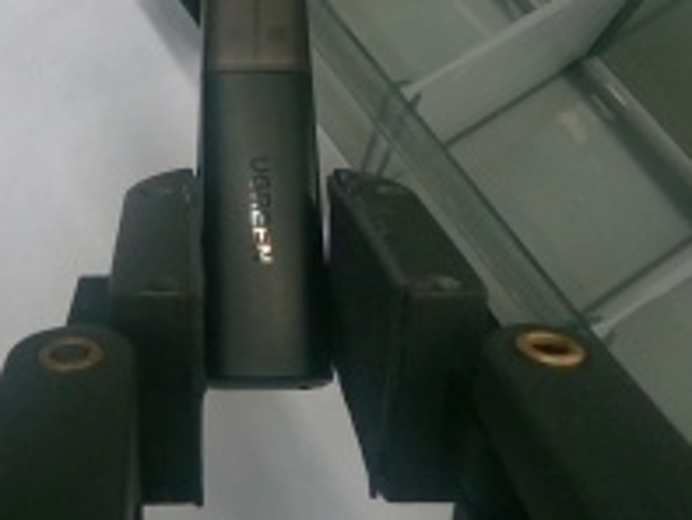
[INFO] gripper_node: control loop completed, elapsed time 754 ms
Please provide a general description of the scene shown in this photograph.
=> Two black gripper jaws hold a slim, dark grey device marked with the UGREEN brand name. A pale, plain surface lies beneath them, and a transparent container with several compartments is visible on the right.
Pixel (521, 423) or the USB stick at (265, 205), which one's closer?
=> Pixel (521, 423).
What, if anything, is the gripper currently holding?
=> The gripper is holding a slim, dark grey device that resembles a USB stick.
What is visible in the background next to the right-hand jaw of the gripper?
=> A clear, divided tray
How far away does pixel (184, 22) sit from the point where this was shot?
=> About 17.7 centimeters.
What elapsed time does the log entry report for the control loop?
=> The log entry reports an elapsed time of 754 ms.
